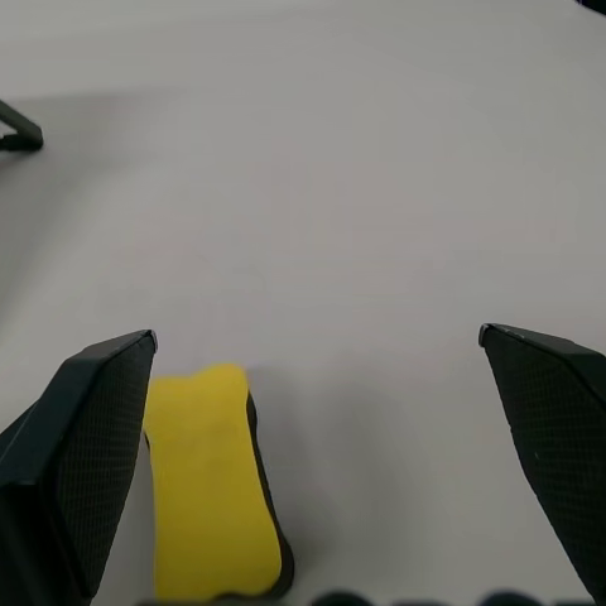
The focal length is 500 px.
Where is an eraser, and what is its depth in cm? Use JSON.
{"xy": [208, 486], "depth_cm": 13.8}
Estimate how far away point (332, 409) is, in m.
0.167
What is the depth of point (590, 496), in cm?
6.9
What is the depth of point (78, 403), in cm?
6.7
